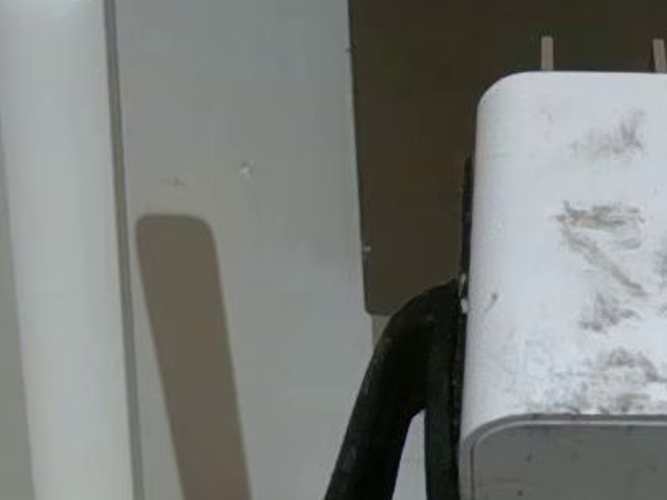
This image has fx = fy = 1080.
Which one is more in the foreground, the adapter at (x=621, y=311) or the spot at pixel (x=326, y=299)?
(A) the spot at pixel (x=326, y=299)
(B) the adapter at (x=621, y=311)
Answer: (B) the adapter at (x=621, y=311)
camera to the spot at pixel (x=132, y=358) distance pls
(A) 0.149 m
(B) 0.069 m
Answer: (A) 0.149 m
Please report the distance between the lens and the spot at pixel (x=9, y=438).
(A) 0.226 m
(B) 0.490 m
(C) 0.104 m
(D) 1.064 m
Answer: (A) 0.226 m
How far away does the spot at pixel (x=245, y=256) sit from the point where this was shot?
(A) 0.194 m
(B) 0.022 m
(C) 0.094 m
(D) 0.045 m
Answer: (A) 0.194 m
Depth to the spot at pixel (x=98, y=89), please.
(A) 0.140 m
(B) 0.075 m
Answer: (A) 0.140 m
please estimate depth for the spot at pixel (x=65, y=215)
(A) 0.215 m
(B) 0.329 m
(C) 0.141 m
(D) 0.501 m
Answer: (C) 0.141 m
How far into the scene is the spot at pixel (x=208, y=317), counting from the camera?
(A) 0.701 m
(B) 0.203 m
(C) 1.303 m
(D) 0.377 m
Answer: (B) 0.203 m
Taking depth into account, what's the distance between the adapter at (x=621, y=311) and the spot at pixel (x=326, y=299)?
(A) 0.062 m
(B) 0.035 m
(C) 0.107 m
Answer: (C) 0.107 m
